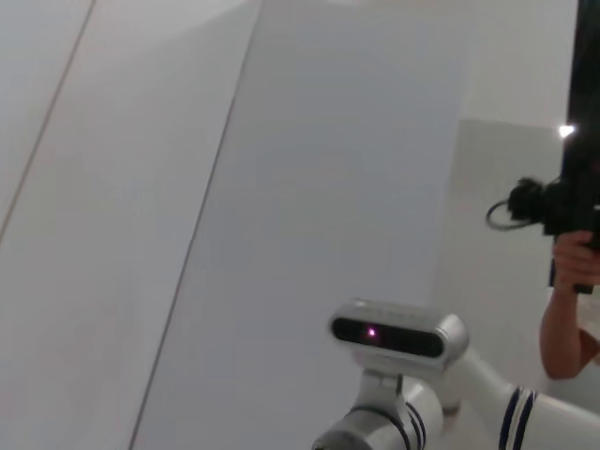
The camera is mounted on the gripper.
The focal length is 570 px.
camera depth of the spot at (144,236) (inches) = 30
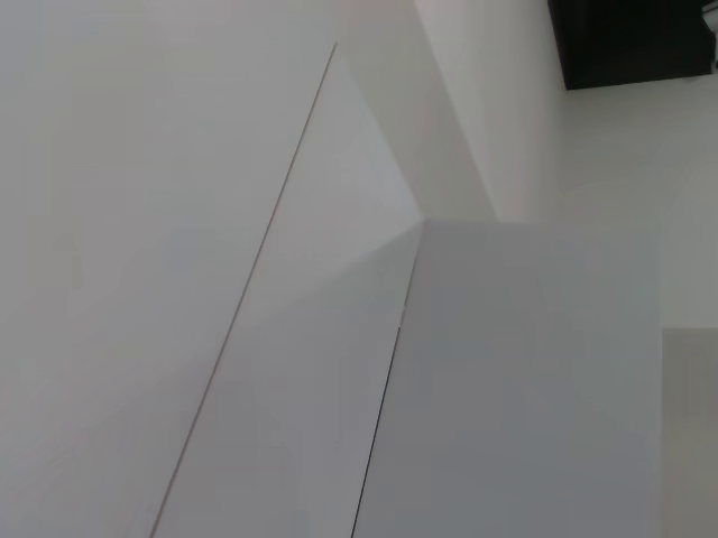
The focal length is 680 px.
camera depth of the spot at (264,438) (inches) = 29
